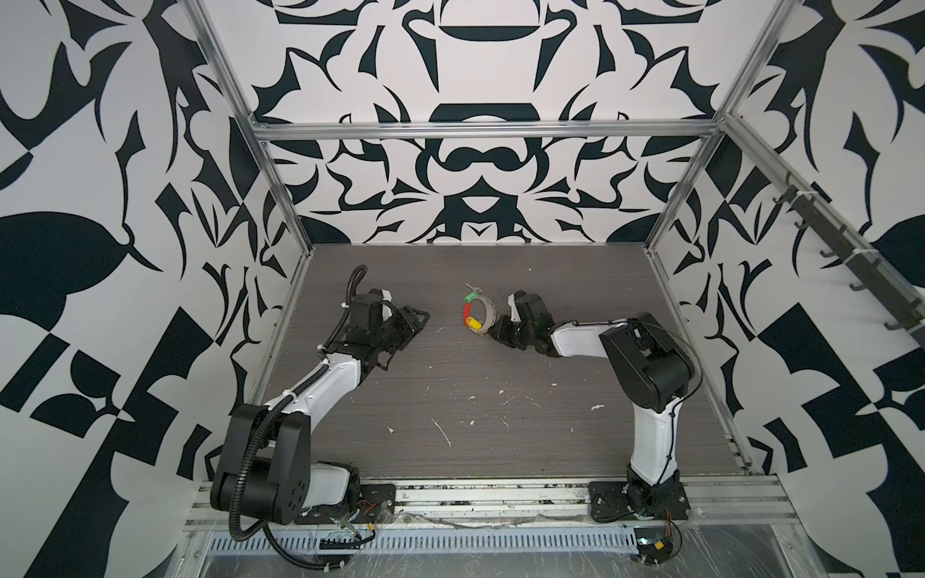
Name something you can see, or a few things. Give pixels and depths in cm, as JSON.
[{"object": "green capped key", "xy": [469, 297], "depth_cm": 109.3}]
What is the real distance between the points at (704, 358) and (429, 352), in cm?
76.5
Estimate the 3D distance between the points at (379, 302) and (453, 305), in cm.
40.5
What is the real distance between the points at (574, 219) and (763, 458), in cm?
78.1
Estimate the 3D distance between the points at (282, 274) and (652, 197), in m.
1.18
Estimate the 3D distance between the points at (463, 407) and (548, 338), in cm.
28.8
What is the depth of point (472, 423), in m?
0.86
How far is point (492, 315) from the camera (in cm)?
104.7
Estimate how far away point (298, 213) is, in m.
1.18
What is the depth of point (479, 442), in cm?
83.3
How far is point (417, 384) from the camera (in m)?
0.92
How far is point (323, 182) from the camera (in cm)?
108.7
